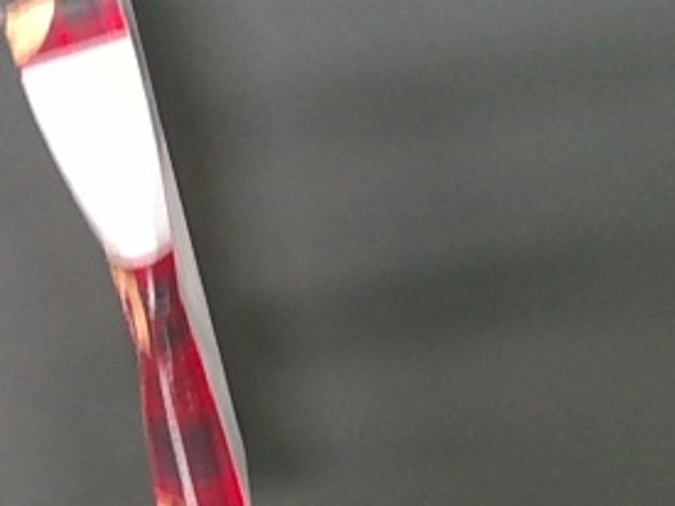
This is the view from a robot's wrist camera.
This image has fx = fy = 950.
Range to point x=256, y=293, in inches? 17.4 inches.
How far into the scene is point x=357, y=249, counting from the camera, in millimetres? 438 millimetres.
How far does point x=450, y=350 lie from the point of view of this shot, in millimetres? 460 millimetres.
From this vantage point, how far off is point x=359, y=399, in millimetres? 465 millimetres.
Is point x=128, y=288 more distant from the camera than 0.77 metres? No.
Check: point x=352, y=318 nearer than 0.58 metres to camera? Yes.
